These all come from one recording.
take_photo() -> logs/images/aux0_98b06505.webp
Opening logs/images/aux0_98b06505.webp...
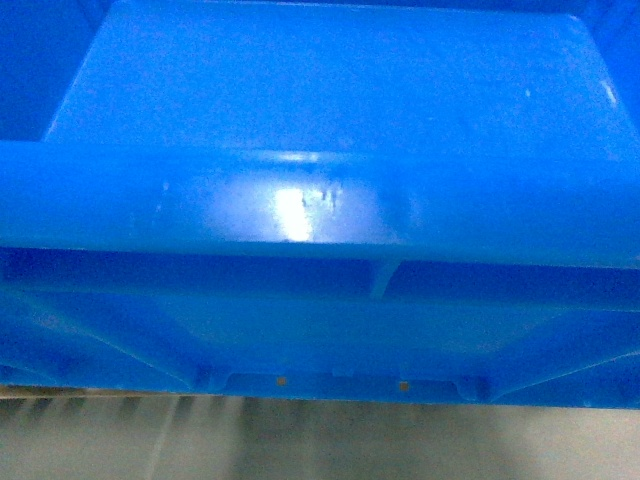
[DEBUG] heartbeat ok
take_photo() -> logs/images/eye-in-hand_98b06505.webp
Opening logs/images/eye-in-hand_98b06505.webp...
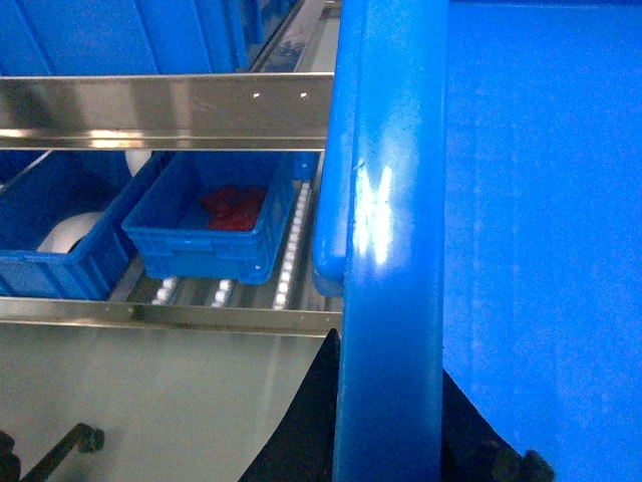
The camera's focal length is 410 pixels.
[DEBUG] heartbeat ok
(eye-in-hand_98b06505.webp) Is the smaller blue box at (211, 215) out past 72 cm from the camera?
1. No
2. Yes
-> 2.
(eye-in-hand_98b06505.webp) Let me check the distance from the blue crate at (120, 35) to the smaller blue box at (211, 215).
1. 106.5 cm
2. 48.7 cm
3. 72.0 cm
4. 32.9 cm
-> 3.
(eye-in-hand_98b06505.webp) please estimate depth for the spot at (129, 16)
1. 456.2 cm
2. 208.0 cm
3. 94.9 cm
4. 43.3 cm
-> 4.
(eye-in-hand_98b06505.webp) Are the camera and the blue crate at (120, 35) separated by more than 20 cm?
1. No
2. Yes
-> 2.
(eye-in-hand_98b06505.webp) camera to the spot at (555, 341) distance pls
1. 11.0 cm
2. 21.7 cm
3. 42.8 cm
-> 2.
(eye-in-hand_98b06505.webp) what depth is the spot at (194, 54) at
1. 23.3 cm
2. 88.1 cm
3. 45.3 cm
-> 3.
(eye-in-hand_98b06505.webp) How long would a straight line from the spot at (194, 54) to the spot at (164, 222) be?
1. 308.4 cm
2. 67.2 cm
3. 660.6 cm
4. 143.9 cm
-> 2.
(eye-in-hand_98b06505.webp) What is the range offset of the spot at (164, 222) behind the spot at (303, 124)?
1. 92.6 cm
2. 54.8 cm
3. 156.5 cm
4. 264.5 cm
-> 2.
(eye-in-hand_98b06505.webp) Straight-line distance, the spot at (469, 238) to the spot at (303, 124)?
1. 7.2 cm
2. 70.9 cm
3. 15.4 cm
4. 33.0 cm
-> 4.
